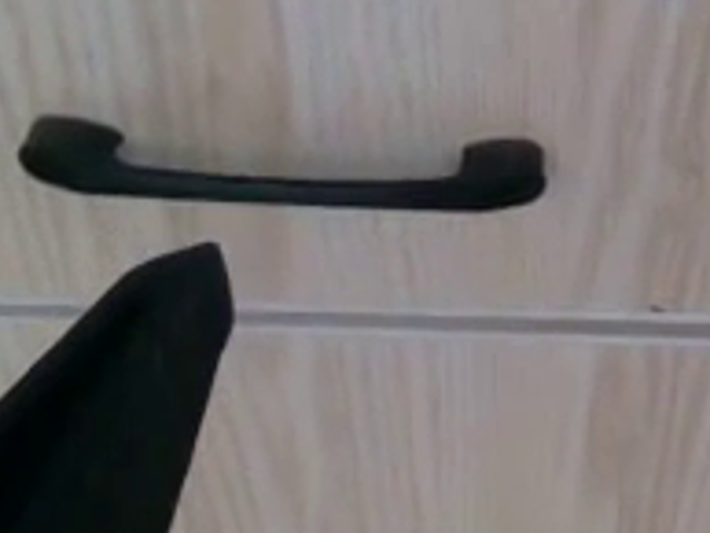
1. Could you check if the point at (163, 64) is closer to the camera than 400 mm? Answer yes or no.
yes
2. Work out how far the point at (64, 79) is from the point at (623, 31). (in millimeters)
Straight line: 132 mm.
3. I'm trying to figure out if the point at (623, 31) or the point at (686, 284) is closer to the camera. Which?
That's the point at (623, 31).
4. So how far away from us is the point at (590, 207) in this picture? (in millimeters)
About 314 mm from the camera.
